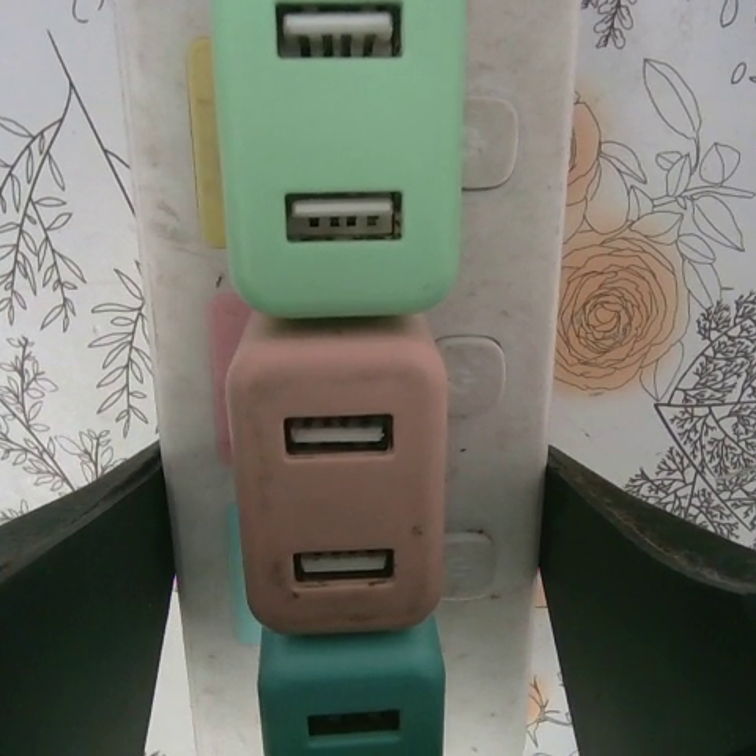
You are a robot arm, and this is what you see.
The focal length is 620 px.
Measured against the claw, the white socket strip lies right.
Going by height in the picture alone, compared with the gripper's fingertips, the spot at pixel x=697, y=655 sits lower.
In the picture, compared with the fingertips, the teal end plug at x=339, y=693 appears lower.
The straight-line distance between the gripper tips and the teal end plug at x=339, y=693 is 6 centimeters.
